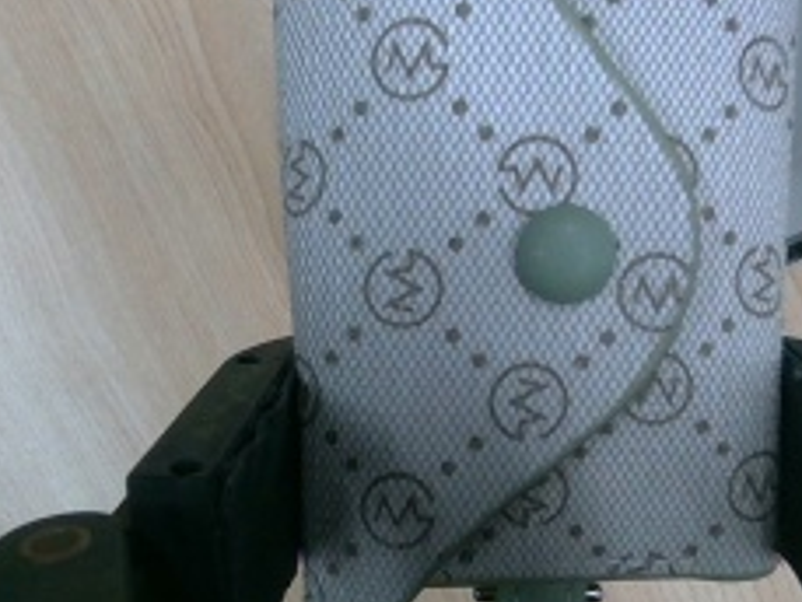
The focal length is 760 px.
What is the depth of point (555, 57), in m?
0.08
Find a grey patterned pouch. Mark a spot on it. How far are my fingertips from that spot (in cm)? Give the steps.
Where the fingertips would meet: pixel (535, 383), depth ≈ 11.2 cm
Grey patterned pouch: pixel (541, 236), depth ≈ 7.9 cm
Forward = object depth − fingertip depth = 7.9 − 11.2 = -3.3 cm
Right of the fingertips ≈ -0.2 cm
Down from the fingertips ≈ -1.7 cm
Straight-line distance = √(forward² + right² + down²) = √((-3.3)² + (-0.2)² + (-1.7)²) = 3.7 cm
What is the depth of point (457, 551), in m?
0.09
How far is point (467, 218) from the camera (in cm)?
8.0
